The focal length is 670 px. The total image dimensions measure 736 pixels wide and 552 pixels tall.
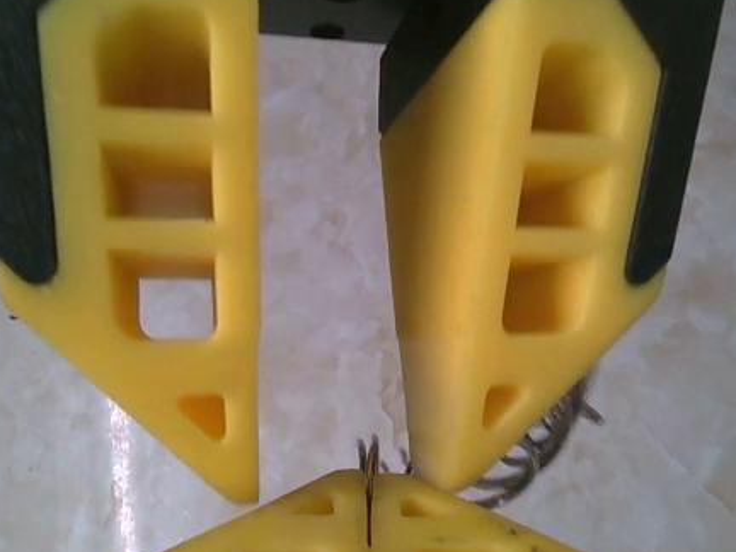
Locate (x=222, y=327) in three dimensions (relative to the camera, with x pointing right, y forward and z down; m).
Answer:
(-0.016, 0.073, 0.006)

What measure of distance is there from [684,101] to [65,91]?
0.220 feet

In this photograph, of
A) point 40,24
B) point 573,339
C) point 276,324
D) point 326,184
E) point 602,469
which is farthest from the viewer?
point 326,184

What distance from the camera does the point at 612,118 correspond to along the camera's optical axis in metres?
0.078

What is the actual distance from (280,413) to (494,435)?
368mm

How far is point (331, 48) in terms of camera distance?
22.00 inches

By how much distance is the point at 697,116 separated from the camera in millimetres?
78

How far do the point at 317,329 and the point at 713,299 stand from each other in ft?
0.868

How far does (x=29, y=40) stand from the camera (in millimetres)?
60

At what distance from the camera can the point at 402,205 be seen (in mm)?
109

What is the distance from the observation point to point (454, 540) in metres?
0.072

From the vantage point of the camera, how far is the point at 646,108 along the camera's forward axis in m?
0.076

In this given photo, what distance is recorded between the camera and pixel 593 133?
0.081 m

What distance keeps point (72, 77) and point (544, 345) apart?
0.196ft

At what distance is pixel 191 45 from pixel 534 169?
41 millimetres

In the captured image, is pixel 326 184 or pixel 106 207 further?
pixel 326 184

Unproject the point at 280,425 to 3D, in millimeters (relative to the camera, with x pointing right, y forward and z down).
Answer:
(-57, 436, 96)

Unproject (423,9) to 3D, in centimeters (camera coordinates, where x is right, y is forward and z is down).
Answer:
(0.9, 10.4, -4.2)

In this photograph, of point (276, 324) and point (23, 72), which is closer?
point (23, 72)

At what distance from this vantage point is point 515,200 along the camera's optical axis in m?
0.076

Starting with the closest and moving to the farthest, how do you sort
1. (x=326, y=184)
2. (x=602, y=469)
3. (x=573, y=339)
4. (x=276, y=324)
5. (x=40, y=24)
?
(x=40, y=24)
(x=573, y=339)
(x=602, y=469)
(x=276, y=324)
(x=326, y=184)

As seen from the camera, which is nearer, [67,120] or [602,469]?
[67,120]

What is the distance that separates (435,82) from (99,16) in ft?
0.160
